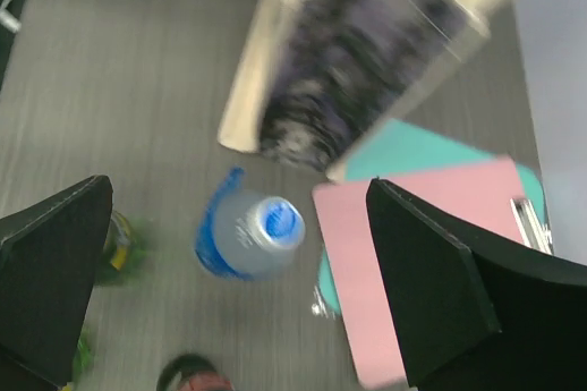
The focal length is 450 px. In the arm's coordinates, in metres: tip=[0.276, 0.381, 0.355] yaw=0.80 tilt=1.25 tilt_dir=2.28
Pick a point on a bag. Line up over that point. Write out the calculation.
Bag: at (391, 0)
Where the gripper would land: (149, 263)
Offset right in the image ≈ 0.117 m
Offset up in the image ≈ 0.148 m
Image right, in the arm's axes = (cos(yaw), sin(yaw)) = (cos(0.80), sin(0.80)) = (0.697, 0.717)
Image up, in the arm's axes = (-sin(yaw), cos(yaw)) = (-0.717, 0.697)
Move = offset right × image right + offset up × image up = 0.117 × (0.697, 0.717) + 0.148 × (-0.717, 0.697) = (-0.025, 0.187) m
New position = tip + move = (0.276, 0.381) + (-0.025, 0.187) = (0.251, 0.568) m
Length of the move = √((-0.025)² + 0.187²) = 0.189 m
Lined up already (within 0.02 m)? 0.189 ≥ 0.02, so no
